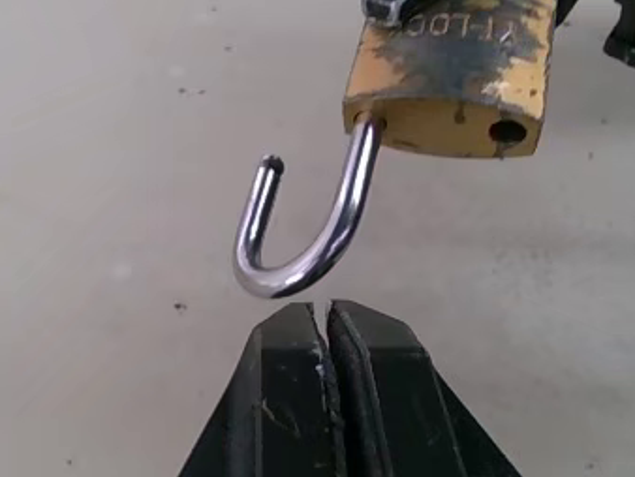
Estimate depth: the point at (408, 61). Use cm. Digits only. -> 10.3
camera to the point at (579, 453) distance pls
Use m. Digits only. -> 0.182
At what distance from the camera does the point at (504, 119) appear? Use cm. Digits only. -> 10.1
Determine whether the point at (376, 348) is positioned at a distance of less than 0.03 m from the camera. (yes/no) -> no
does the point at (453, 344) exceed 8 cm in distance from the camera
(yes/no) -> yes
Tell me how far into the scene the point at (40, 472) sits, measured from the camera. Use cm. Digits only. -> 16.5
